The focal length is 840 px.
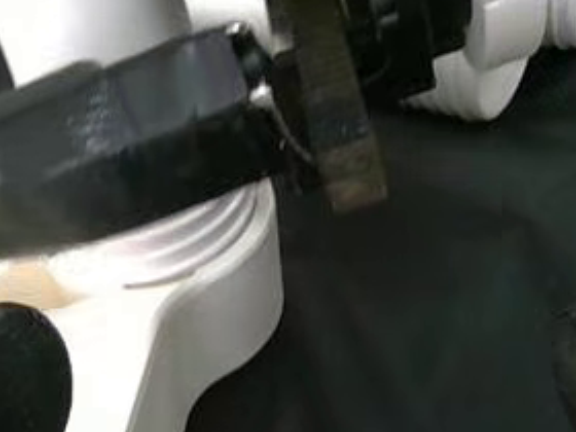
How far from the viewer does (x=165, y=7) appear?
14.7cm

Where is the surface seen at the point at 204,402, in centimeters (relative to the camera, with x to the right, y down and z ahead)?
(-2.4, 5.3, 23.4)

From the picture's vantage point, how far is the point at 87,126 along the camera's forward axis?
121 millimetres

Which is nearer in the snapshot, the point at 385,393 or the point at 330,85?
the point at 330,85

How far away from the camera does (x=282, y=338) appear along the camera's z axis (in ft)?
0.81

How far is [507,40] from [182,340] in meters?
0.11

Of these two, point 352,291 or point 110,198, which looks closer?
point 110,198

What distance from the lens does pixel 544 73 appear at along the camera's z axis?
0.32 m

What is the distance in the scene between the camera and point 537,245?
259mm

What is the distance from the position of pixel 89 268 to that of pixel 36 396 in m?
0.11

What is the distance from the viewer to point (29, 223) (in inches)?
4.77

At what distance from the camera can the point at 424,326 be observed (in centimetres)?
24.2

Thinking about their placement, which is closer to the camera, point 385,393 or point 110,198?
point 110,198

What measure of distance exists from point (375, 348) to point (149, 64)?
0.14m

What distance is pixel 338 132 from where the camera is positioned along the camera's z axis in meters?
0.12

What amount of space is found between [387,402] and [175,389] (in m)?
0.06

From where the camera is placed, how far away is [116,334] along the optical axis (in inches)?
7.49

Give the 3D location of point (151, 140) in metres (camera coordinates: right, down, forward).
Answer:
(-0.019, -0.010, 0.118)

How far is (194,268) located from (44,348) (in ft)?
0.35

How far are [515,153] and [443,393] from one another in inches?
4.08

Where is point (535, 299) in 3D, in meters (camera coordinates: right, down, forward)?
(0.070, 0.024, 0.243)
